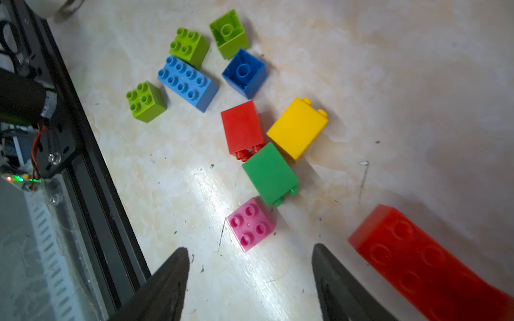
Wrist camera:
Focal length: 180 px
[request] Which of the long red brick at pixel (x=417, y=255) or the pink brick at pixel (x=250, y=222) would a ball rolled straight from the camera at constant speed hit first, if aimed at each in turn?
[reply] the long red brick
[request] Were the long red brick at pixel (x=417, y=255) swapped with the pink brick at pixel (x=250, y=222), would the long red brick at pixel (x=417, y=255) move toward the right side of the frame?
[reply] no
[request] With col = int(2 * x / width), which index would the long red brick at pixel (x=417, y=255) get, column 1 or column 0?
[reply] column 1
